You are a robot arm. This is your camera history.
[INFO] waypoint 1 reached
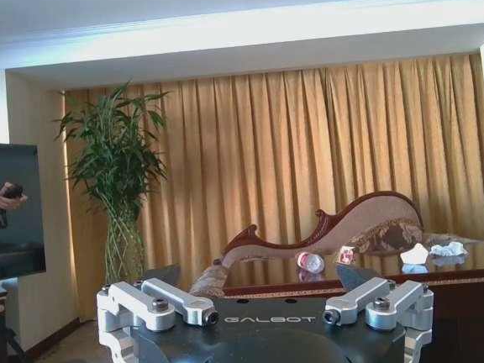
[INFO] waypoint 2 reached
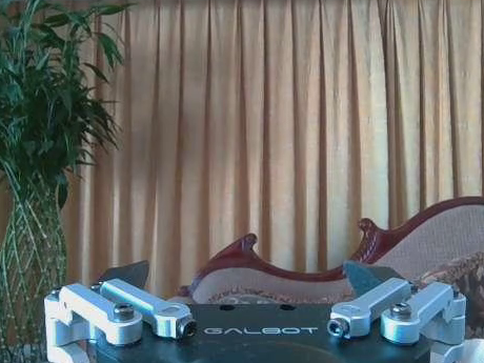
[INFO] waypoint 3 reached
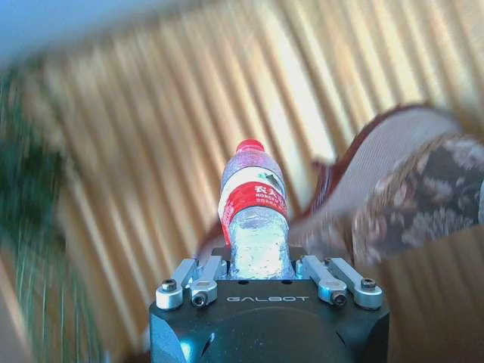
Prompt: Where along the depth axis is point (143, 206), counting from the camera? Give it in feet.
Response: roughly 7.3 feet

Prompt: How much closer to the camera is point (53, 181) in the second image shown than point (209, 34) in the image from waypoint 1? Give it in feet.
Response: 2.0 feet

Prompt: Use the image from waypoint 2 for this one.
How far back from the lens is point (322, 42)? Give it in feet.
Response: roughly 8.5 feet

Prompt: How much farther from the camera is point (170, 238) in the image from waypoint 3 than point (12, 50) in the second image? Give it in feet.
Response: 1.4 feet

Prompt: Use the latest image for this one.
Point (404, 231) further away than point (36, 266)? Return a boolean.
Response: false

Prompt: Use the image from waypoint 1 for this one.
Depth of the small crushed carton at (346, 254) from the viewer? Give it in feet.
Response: roughly 3.9 feet

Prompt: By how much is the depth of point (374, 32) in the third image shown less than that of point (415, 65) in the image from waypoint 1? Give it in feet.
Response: 3.8 feet

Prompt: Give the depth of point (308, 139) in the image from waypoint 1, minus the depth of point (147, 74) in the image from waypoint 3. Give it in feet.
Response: 3.6 feet

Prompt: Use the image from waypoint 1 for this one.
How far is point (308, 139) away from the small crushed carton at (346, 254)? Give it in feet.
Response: roughly 7.3 feet

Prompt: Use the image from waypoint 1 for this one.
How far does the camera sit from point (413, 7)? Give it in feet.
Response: roughly 8.2 feet

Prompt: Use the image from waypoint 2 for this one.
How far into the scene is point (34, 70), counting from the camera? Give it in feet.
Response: roughly 5.9 feet

